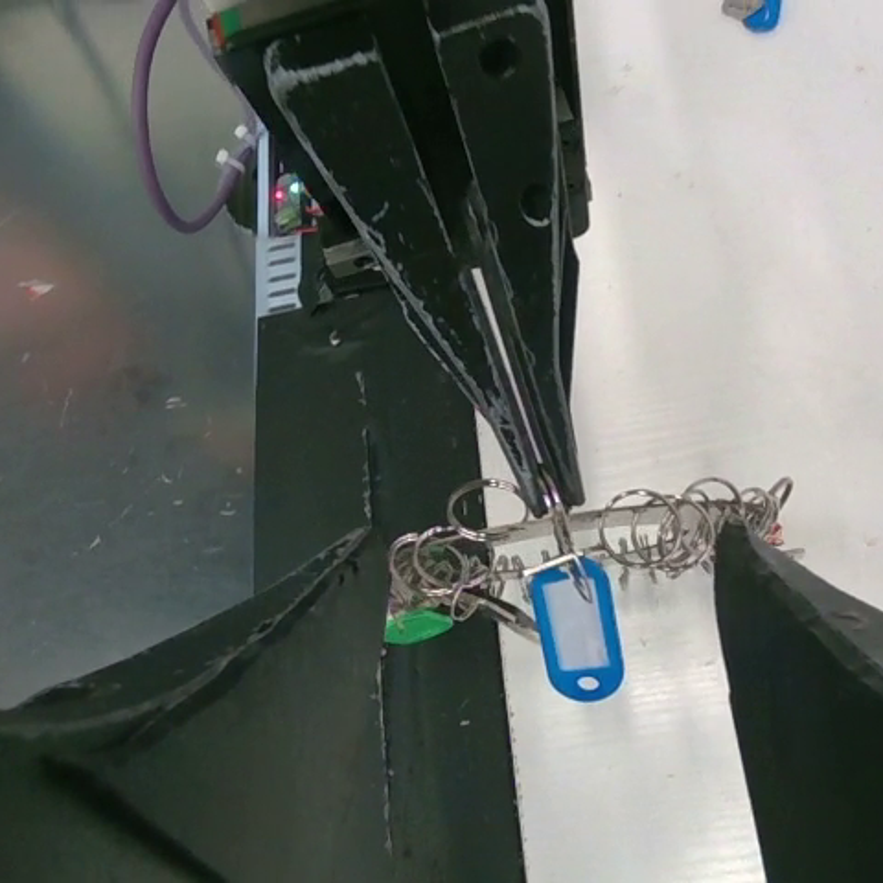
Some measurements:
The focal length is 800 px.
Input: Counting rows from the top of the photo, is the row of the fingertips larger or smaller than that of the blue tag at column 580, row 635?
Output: smaller
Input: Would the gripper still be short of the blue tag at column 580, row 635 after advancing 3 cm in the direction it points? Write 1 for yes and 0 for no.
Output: 0
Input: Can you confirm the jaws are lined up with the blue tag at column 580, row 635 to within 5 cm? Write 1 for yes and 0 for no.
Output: 0
